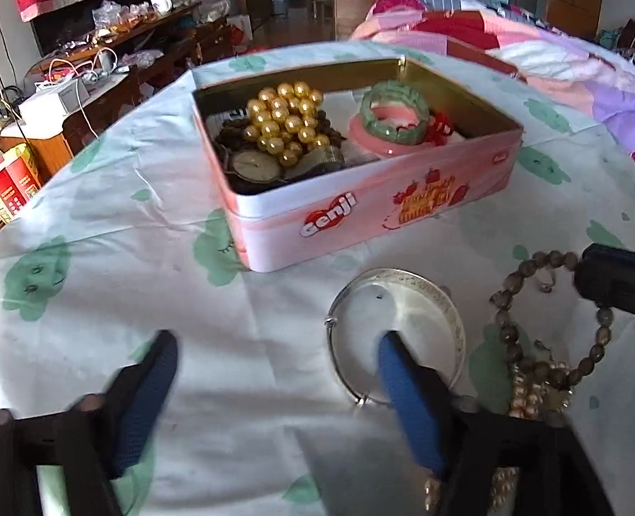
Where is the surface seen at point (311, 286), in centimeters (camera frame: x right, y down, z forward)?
(-0.3, 1.4, 16.3)

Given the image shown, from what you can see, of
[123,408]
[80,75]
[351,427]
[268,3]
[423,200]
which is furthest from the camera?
[268,3]

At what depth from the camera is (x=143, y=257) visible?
0.536 feet

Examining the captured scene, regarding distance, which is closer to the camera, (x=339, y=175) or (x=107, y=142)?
(x=339, y=175)

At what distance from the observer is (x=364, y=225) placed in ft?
0.568

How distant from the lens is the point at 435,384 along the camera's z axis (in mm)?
85

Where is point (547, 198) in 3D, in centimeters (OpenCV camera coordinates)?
(17.5, -4.2, 20.8)

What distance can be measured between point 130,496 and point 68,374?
60mm

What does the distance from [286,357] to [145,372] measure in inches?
2.69

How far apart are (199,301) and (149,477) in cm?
8.5

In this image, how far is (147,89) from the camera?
1.215 meters

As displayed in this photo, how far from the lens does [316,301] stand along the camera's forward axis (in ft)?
0.517

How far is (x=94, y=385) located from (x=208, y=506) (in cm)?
6.9

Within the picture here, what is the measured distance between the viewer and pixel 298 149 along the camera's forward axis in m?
0.204

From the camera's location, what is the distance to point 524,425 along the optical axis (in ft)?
0.213

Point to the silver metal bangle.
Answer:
(443, 307)

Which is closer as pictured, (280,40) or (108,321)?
(108,321)

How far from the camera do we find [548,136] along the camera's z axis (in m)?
0.267
